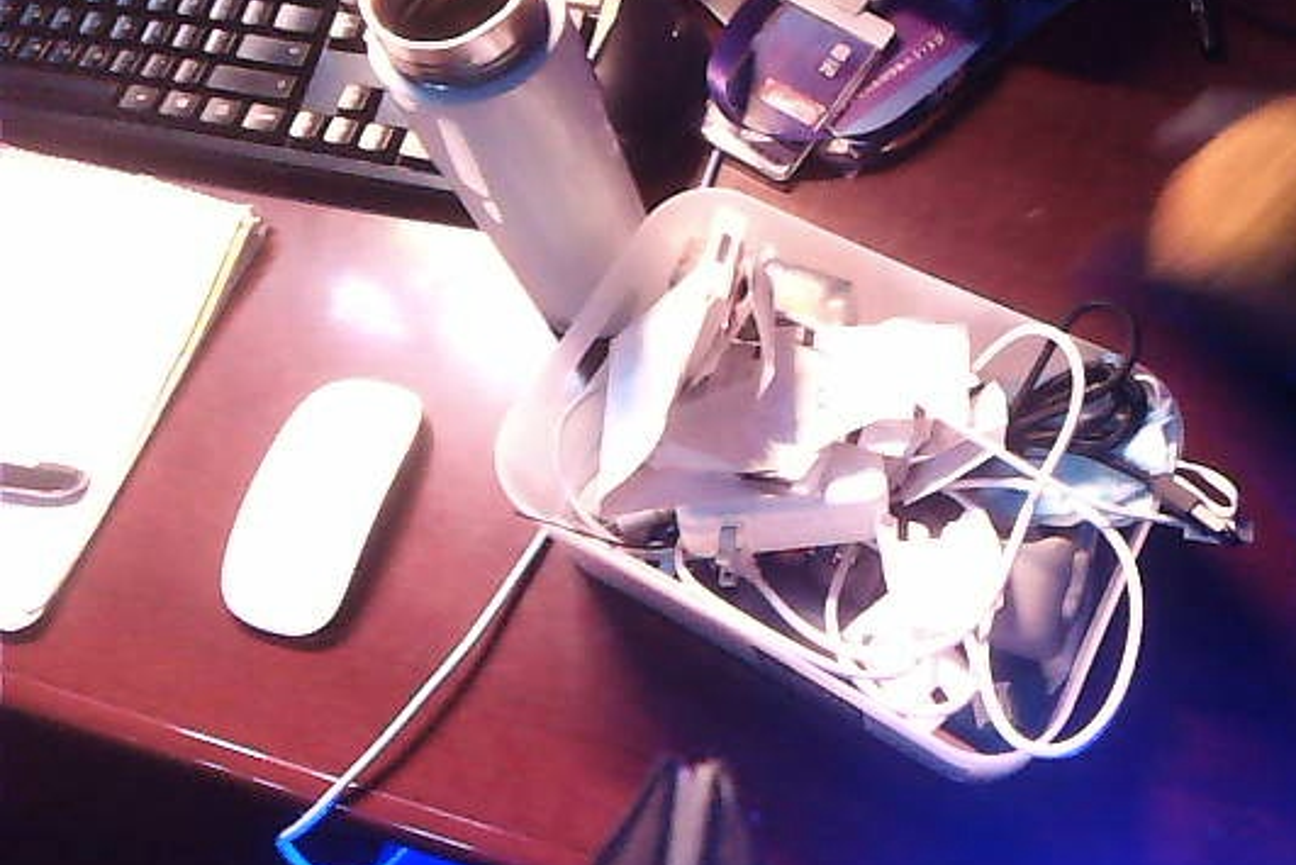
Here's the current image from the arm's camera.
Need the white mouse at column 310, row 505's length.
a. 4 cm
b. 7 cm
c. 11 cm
c
